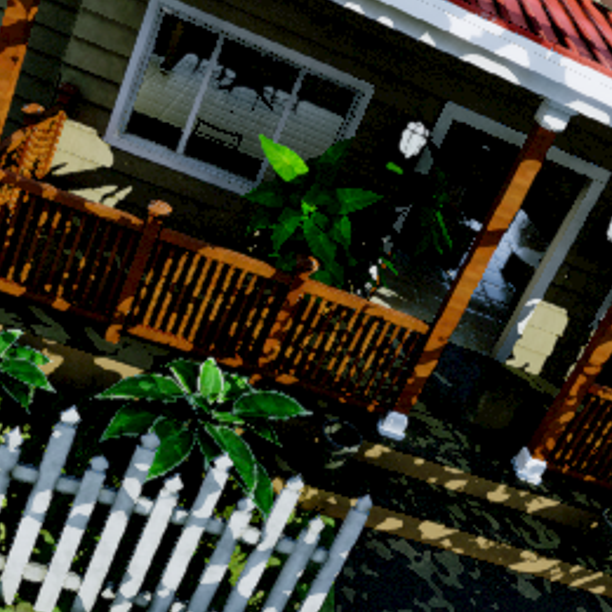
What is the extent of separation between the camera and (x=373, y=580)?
205 inches

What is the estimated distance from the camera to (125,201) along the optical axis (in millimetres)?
7009

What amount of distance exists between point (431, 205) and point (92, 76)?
3149mm

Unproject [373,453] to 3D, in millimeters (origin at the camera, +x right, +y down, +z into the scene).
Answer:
(539, 1054, 5793)

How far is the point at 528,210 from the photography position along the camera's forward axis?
1344 cm

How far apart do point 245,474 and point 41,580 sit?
1178 millimetres

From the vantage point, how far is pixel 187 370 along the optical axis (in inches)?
213

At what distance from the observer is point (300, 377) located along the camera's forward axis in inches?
226

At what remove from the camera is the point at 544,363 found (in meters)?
7.72

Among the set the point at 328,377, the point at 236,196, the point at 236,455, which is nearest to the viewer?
the point at 236,455

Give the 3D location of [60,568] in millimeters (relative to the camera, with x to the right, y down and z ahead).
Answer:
(-1190, 1268, 4169)

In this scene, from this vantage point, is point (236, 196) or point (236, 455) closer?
point (236, 455)

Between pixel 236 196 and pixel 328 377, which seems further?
pixel 236 196

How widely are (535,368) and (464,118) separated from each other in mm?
2800

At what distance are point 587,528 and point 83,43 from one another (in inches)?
226

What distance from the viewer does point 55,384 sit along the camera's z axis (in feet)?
18.2

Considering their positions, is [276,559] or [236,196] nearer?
[276,559]

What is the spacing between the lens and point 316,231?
5171 millimetres

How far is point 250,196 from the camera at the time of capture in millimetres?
5201

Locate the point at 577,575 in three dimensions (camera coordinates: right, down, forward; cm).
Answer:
(208, 199, 580)

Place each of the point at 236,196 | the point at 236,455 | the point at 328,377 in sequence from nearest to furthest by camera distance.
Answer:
the point at 236,455 < the point at 328,377 < the point at 236,196

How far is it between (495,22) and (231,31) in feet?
8.97

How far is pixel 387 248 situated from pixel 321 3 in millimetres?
2335
